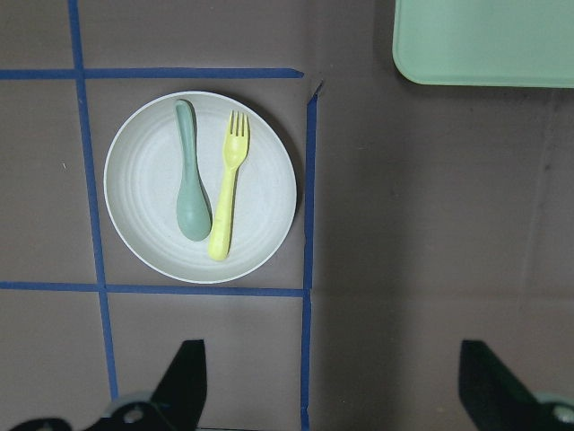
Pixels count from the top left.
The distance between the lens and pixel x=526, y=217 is 44.7 cm.
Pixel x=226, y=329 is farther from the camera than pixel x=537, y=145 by 6.5 cm.
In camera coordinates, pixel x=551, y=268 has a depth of 45.8 cm.
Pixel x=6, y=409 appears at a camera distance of 53.5 cm.
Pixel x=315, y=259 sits 46.9 cm from the camera.
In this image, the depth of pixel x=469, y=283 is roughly 46.6 cm.
